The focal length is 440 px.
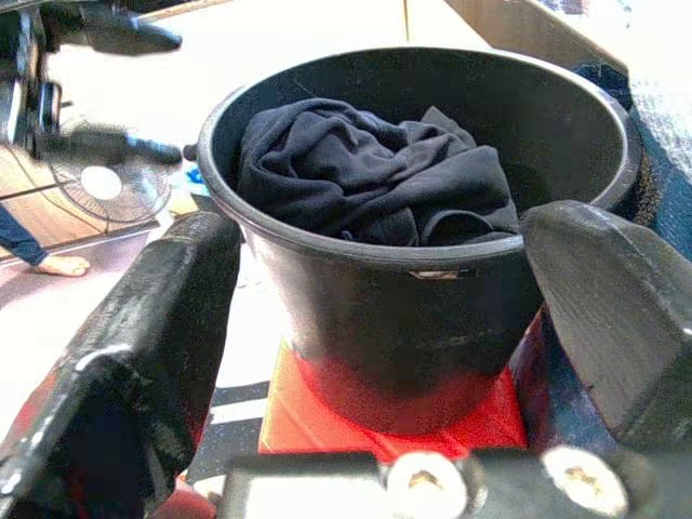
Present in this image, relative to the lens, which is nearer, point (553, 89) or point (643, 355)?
point (643, 355)

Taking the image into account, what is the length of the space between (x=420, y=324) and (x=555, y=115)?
229mm

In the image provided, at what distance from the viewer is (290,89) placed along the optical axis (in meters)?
0.41

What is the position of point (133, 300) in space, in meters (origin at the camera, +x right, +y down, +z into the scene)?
(-0.030, 0.007, 0.062)

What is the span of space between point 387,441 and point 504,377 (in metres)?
0.14

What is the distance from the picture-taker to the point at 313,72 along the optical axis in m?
0.42

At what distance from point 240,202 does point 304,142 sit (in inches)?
3.25

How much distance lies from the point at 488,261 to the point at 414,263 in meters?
0.04

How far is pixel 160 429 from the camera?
0.06m

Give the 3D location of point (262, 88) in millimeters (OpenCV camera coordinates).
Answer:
(-74, -145, 385)

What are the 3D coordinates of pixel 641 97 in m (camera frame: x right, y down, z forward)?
(0.160, -0.084, 0.235)

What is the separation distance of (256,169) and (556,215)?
23.2 cm

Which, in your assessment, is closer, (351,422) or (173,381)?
(173,381)

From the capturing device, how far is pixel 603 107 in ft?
1.01

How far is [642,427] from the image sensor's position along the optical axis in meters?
0.07

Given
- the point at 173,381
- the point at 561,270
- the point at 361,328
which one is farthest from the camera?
the point at 361,328

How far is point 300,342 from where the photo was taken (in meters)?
0.38

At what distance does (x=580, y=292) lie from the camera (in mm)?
81

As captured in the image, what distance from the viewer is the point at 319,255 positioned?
22.0cm

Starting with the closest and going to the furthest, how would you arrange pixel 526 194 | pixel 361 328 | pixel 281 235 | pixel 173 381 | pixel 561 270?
1. pixel 173 381
2. pixel 561 270
3. pixel 281 235
4. pixel 361 328
5. pixel 526 194

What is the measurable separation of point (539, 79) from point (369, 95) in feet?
0.53

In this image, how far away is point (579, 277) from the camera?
3.17 inches

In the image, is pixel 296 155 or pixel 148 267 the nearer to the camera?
pixel 148 267
